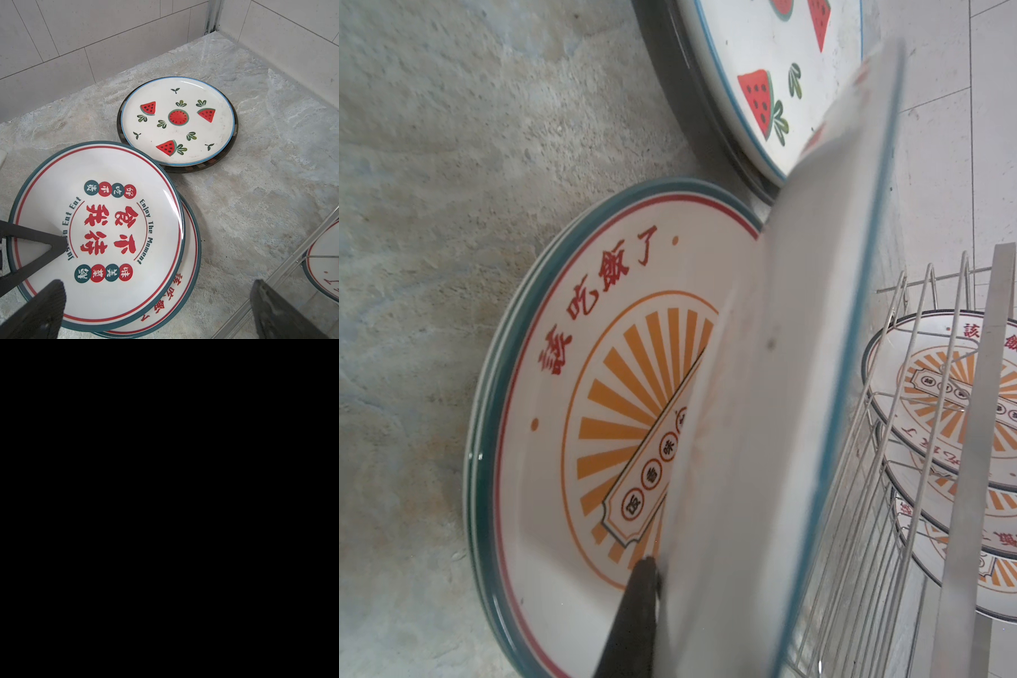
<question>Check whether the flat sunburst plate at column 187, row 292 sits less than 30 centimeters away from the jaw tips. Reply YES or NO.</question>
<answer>YES.</answer>
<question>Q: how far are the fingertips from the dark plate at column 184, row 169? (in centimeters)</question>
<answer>22.8 centimeters.</answer>
